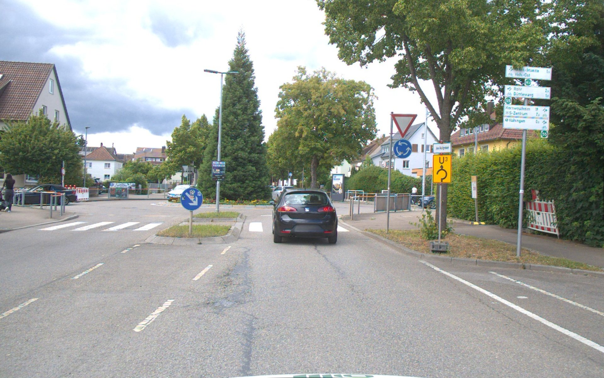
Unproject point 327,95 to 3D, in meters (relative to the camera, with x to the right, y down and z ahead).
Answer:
(2.22, -9.48, 55.90)

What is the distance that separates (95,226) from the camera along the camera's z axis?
18159mm

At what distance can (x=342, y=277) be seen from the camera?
8.53 m

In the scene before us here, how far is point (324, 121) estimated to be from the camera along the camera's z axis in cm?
6640

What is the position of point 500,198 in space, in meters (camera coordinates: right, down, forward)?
(6.93, 0.42, 18.23)

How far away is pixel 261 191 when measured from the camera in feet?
123

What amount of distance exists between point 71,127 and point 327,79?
28.0m

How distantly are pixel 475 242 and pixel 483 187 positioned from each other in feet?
24.7

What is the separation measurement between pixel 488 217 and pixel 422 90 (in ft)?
26.1

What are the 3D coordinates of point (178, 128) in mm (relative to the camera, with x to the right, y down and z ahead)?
(-16111, -6827, 63669)

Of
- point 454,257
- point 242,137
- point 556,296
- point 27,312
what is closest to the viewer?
point 27,312

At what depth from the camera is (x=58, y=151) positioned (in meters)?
43.1

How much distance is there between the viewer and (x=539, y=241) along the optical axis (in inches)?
546

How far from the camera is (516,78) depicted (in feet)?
39.5

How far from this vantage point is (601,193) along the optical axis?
12604 millimetres

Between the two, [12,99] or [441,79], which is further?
[12,99]

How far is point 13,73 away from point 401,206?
139 ft

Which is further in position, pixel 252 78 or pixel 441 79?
pixel 252 78

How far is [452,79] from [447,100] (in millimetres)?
541

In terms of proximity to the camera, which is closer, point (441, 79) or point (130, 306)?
point (130, 306)

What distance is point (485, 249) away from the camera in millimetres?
11915

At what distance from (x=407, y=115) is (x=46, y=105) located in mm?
45480

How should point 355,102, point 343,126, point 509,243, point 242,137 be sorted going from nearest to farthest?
point 509,243, point 242,137, point 355,102, point 343,126
